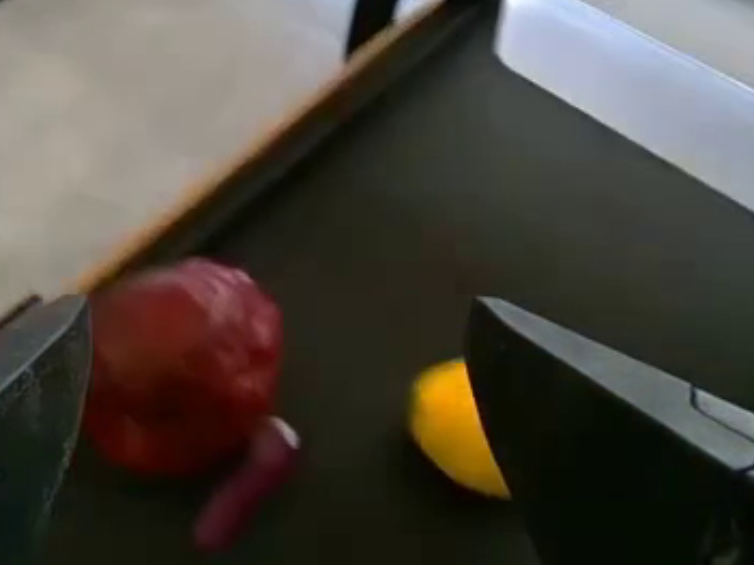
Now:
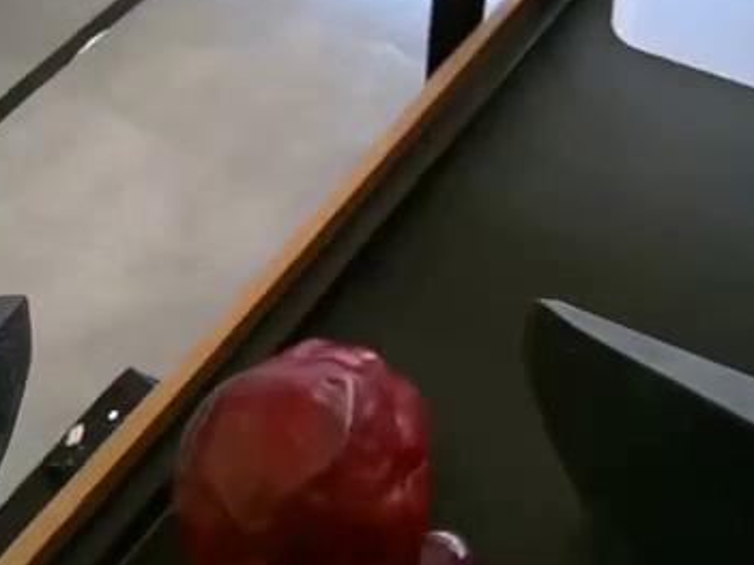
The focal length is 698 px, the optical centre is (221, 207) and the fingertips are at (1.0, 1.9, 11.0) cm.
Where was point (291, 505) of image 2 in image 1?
[163, 374]
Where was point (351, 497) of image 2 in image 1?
[211, 374]
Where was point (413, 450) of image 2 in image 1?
[267, 350]
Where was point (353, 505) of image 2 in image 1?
[211, 381]
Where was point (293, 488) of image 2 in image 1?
[166, 362]
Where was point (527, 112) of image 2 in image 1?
[413, 110]
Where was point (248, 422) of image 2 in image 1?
[138, 310]
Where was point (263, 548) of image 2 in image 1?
[136, 405]
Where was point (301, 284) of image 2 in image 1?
[201, 219]
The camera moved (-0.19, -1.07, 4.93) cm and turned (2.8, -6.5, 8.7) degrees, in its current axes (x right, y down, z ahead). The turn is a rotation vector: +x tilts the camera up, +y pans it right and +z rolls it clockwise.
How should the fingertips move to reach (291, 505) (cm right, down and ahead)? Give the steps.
Same point in image 1: (163, 374)
Lens distortion: small
Corrected for the turn = (163, 374) rotated by (-2.8, 6.5, -8.7) degrees = (271, 411)
Parallax in y = 411 − 505 = -94 px
Pixels from centre = 411 − 207 = 204 px
Depth = (focal length × move down − pixels from centre × move ahead) ÷ parallax = (698 × (-1.07) − 204 × 4.93) ÷ (-94) = (-746.86 − 1005.72) ÷ (-94) = -1752.58 ÷ (-94) = 18.6 cm
Right of the camera = (x − centre x) × depth ÷ focal length = (291 − 221) × 18.6 ÷ 698 = 1.9 cm
Down from the camera = (y − centre y) × depth ÷ focal length = (505 − 207) × 18.6 ÷ 698 = 7.9 cm
From the fingertips = (right, down, depth) − fingertips = (1.9, 7.9, 18.6) − (1.0, 1.9, 11.0) = (0.9, 6.0, 7.6) cm
Is that point where the fingertips would close? no
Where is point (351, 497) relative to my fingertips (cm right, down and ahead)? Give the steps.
Same point in image 1: (211, 374)
Lens distortion: small
Corrected for the turn = (211, 374) rotated by (-2.8, 6.5, -8.7) degrees = (319, 405)
Parallax in y = 405 − 497 = -92 px
Pixels from centre = 405 − 207 = 198 px
Depth = (focal length × move down − pixels from centre × move ahead) ÷ parallax = (698 × (-1.07) − 198 × 4.93) ÷ (-92) = (-746.86 − 976.14) ÷ (-92) = -1723 ÷ (-92) = 18.7 cm
Right of the camera = (x − centre x) × depth ÷ focal length = (351 − 221) × 18.7 ÷ 698 = 3.5 cm
Down from the camera = (y − centre y) × depth ÷ focal length = (497 − 207) × 18.7 ÷ 698 = 7.8 cm
From the fingertips = (right, down, depth) − fingertips = (3.5, 7.8, 18.7) − (1.0, 1.9, 11.0) = (2.5, 5.9, 7.7) cm
Is that point where the fingertips would close? no
